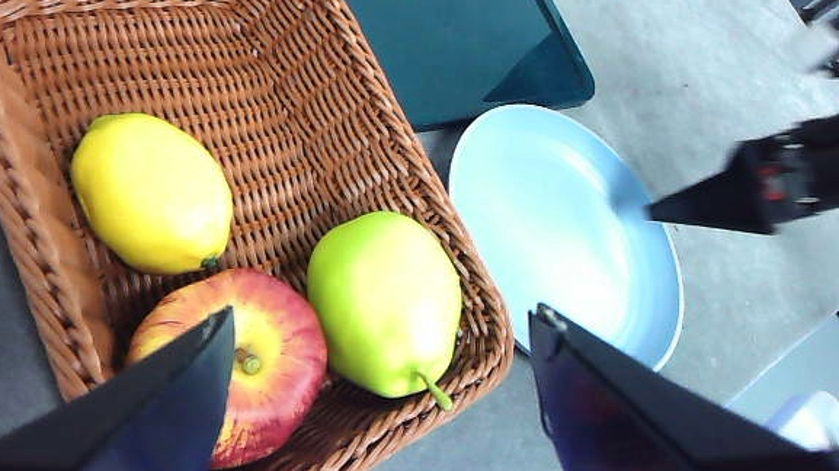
The physical width of the lemon comes out to 7.2 centimeters.
Of the lemon and the basket, the more distant from the viewpoint is the basket.
The range from the camera to the plate is 47.3 centimeters.
The 3D distance between the plate seen at column 550, row 204 and the lemon seen at column 151, row 189 comes to 29.5 centimeters.
